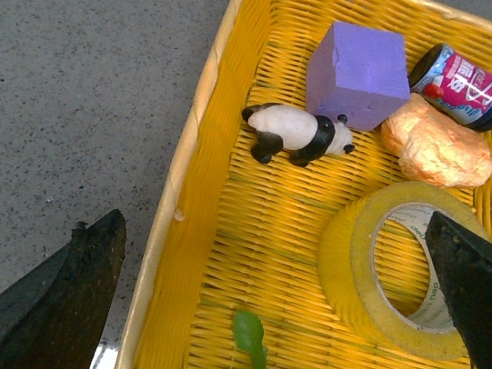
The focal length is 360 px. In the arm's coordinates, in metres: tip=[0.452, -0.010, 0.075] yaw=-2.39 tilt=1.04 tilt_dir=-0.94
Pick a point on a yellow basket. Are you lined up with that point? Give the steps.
Yellow basket: pixel (238, 225)
Spot straight below the gripper: (202, 300)
Error right in the image ≈ 0.022 m
Error up in the image ≈ 0.052 m
Image right, in the arm's axes = (cos(yaw), sin(yaw)) = (cos(-2.39), sin(-2.39)) = (-0.731, -0.683)
Image up, in the arm's axes = (-sin(yaw), cos(yaw)) = (0.683, -0.731)
Move = error right × image right + error up × image up = 0.022 × (-0.731, -0.683) + 0.052 × (0.683, -0.731) = (0.019, -0.053) m
Target = tip + move = (0.452, -0.010) + (0.019, -0.053) = (0.471, -0.063) m
Distance to move = √(0.019² + (-0.053)²) = 0.056 m
Lined up (within 0.02 m)? 0.056 ≥ 0.02, so no
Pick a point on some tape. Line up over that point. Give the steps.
Tape: pixel (408, 332)
Spot straight below the gripper: (202, 300)
Error right in the image ≈ 0.119 m
Error up in the image ≈ -0.019 m
Image right, in the arm's axes = (cos(yaw), sin(yaw)) = (cos(-2.39), sin(-2.39)) = (-0.731, -0.683)
Image up, in the arm's axes = (-sin(yaw), cos(yaw)) = (0.683, -0.731)
Move = error right × image right + error up × image up = 0.119 × (-0.731, -0.683) + (-0.019) × (0.683, -0.731) = (-0.100, -0.067) m
Target = tip + move = (0.452, -0.010) + (-0.100, -0.067) = (0.352, -0.077) m
Distance to move = √((-0.100)² + (-0.067)²) = 0.120 m
Lined up before moving (within 0.02 m)? 0.120 ≥ 0.02, so no
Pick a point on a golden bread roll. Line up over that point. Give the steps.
Golden bread roll: pixel (441, 153)
Spot straight below the gripper: (202, 300)
Error right in the image ≈ 0.164 m
Error up in the image ≈ 0.100 m
Image right, in the arm's axes = (cos(yaw), sin(yaw)) = (cos(-2.39), sin(-2.39)) = (-0.731, -0.683)
Image up, in the arm's axes = (-sin(yaw), cos(yaw)) = (0.683, -0.731)
Move = error right × image right + error up × image up = 0.164 × (-0.731, -0.683) + 0.100 × (0.683, -0.731) = (-0.052, -0.185) m
Target = tip + move = (0.452, -0.010) + (-0.052, -0.185) = (0.400, -0.195) m
Distance to move = √((-0.052)² + (-0.185)²) = 0.192 m
Lined up before moving (within 0.02 m)? 0.192 ≥ 0.02, so no
